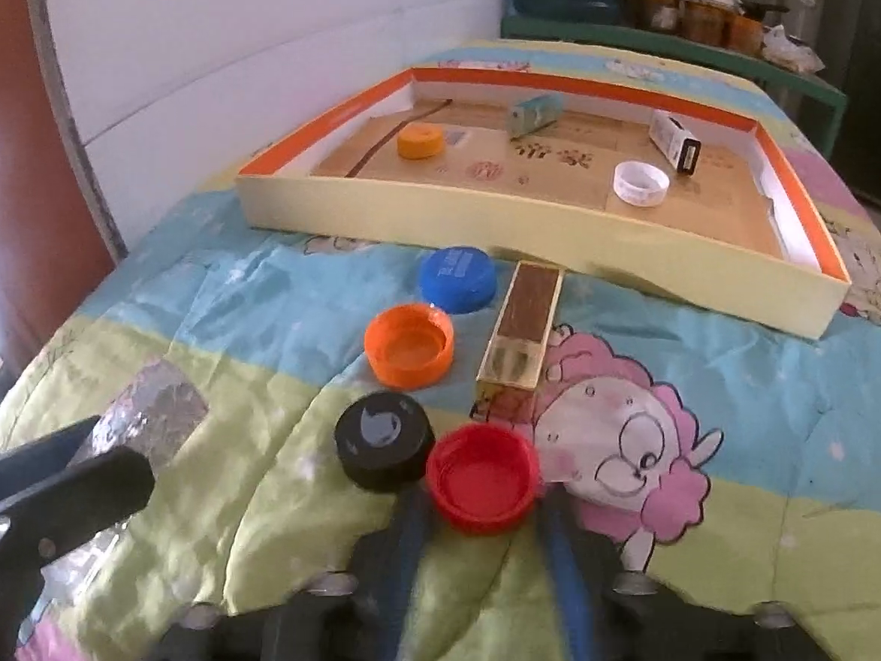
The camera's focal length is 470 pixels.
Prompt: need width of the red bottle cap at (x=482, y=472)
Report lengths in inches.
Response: roughly 1.2 in

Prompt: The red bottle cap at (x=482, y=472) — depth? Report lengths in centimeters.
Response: roughly 12.9 cm

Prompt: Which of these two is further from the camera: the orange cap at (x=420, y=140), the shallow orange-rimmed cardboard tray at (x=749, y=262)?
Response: the orange cap

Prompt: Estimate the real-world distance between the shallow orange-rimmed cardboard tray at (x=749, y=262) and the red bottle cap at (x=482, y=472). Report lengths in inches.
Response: roughly 5.1 in

